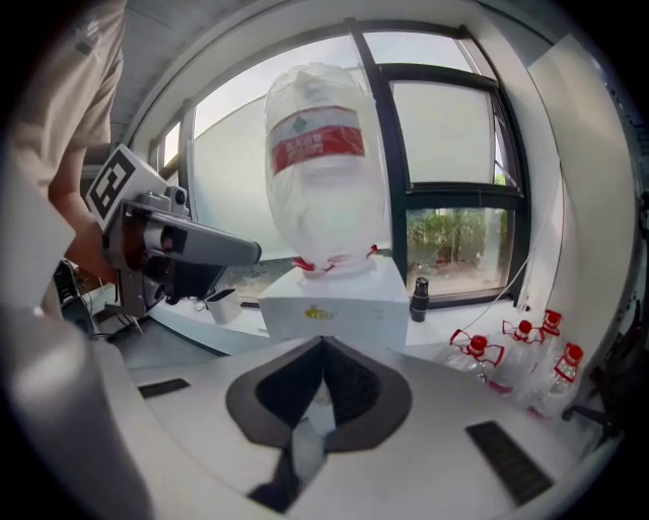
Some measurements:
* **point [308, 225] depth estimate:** 0.268 metres
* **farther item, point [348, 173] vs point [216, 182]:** point [216, 182]
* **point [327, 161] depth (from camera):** 0.221 metres
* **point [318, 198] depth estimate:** 0.243 metres
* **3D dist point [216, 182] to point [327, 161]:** 1.277 metres
